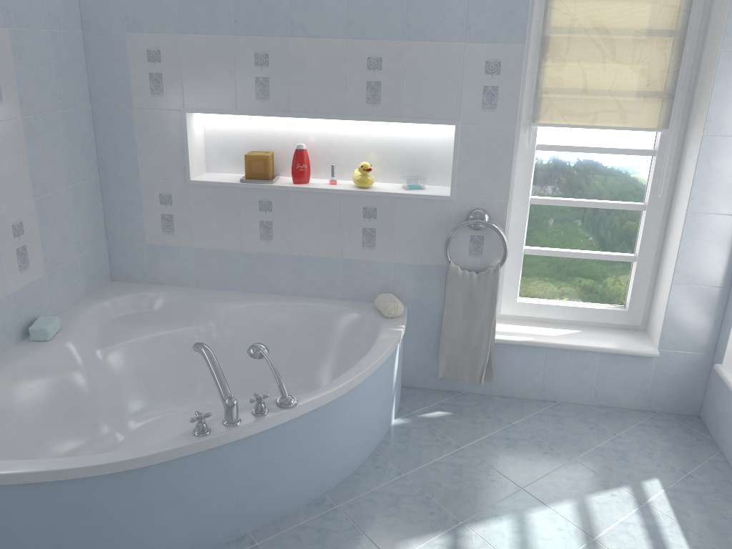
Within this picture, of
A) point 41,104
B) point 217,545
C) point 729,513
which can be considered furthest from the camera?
point 41,104

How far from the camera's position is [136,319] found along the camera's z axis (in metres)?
3.07

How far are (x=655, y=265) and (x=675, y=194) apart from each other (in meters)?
0.36

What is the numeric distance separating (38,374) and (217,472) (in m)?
0.94

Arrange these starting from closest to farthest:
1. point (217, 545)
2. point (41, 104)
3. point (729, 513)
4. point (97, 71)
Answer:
1. point (217, 545)
2. point (729, 513)
3. point (41, 104)
4. point (97, 71)

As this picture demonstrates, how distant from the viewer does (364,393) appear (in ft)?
8.35

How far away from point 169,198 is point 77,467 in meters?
1.55

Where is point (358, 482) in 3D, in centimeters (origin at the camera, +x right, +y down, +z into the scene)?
(-3, 83, 254)

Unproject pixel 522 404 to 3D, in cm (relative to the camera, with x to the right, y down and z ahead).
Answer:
(77, 64, 312)

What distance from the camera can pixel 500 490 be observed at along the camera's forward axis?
99.2 inches

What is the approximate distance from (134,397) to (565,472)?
190cm

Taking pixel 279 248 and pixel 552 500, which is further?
pixel 279 248

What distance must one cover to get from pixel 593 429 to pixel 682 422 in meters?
0.46

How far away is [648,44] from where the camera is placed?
272 centimetres

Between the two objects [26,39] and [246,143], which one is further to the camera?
[246,143]

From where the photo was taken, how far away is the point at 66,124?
2.83 metres

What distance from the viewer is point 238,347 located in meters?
3.03

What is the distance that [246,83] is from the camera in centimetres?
286

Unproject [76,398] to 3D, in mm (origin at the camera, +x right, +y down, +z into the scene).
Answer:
(-1194, 512, 2617)

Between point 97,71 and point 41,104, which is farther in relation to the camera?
point 97,71

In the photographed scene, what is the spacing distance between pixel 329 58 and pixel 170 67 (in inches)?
29.2

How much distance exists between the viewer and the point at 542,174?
118 inches

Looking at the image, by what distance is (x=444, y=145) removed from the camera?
9.87 feet
